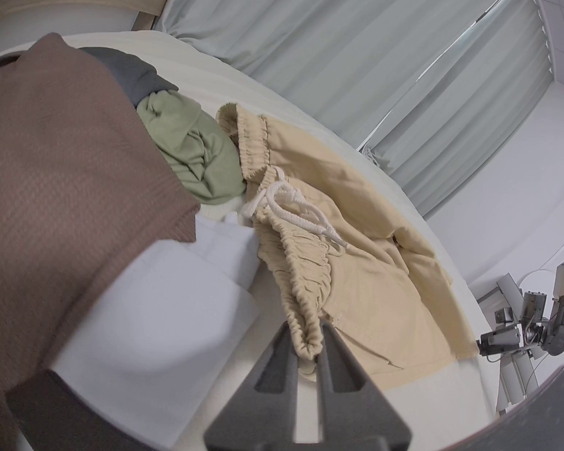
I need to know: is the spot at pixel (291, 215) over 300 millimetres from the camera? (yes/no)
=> No.
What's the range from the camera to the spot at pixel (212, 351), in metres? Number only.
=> 0.078
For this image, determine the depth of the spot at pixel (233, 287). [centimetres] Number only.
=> 9.8
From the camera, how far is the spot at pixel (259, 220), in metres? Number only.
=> 0.127
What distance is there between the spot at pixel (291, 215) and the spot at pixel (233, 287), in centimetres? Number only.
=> 5.9
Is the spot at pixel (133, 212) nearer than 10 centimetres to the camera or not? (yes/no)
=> Yes.
